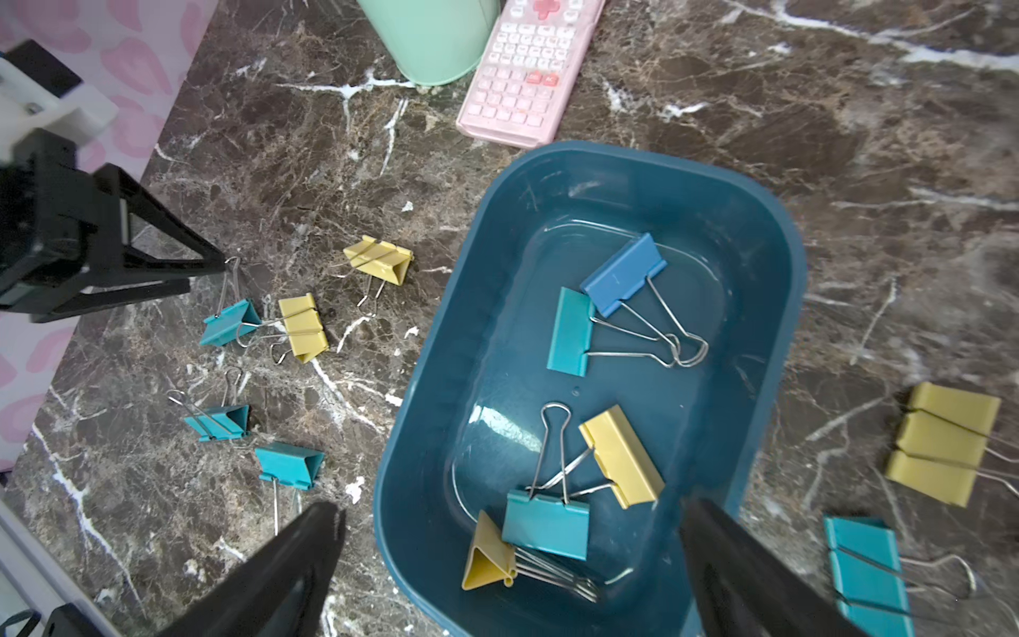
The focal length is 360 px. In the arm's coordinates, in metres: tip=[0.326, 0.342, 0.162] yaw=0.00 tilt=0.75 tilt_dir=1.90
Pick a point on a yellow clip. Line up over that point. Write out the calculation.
Yellow clip: at (624, 461)
Going straight down, the gripper lands at: (571, 460)
Offset right in the image ~ 0.032 m
Offset up in the image ~ 0.002 m
Image right, in the arm's axes = (cos(yaw), sin(yaw)) = (cos(0.00), sin(0.00)) = (1.000, 0.000)
Image up, in the arm's axes = (-sin(yaw), cos(yaw)) = (0.000, 1.000)
Move = offset right * image right + offset up * image up = 0.032 * (1.000, 0.000) + 0.002 * (0.000, 1.000) = (0.032, 0.002) m
Goal = tip + move = (0.326, 0.342) + (0.032, 0.002) = (0.358, 0.344) m
Length of the move = sqrt(0.032**2 + 0.002**2) = 0.032 m
Lined up to begin with (within 0.02 m)? 0.032 >= 0.02, so no
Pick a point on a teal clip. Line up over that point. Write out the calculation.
Teal clip: at (546, 523)
Going straight down, the gripper lands at: (571, 460)
Offset right in the image ~ -0.015 m
Offset up in the image ~ -0.033 m
Image right, in the arm's axes = (cos(yaw), sin(yaw)) = (cos(0.00), sin(0.00)) = (1.000, 0.000)
Image up, in the arm's axes = (-sin(yaw), cos(yaw)) = (0.000, 1.000)
Move = offset right * image right + offset up * image up = -0.015 * (1.000, 0.000) + (-0.033) * (0.000, 1.000) = (-0.015, -0.033) m
Goal = tip + move = (0.326, 0.342) + (-0.015, -0.033) = (0.311, 0.309) m
Length of the move = sqrt((-0.015)**2 + (-0.033)**2) = 0.036 m
Lined up to begin with (within 0.02 m)? 0.036 >= 0.02, so no
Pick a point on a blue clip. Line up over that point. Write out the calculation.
Blue clip: at (288, 463)
Going straight down, the gripper lands at: (571, 460)
Offset right in the image ~ -0.217 m
Offset up in the image ~ -0.010 m
Image right, in the arm's axes = (cos(yaw), sin(yaw)) = (cos(0.00), sin(0.00)) = (1.000, 0.000)
Image up, in the arm's axes = (-sin(yaw), cos(yaw)) = (0.000, 1.000)
Move = offset right * image right + offset up * image up = -0.217 * (1.000, 0.000) + (-0.010) * (0.000, 1.000) = (-0.217, -0.010) m
Goal = tip + move = (0.326, 0.342) + (-0.217, -0.010) = (0.109, 0.332) m
Length of the move = sqrt((-0.217)**2 + (-0.010)**2) = 0.217 m
Lined up to begin with (within 0.02 m)? 0.217 >= 0.02, so no
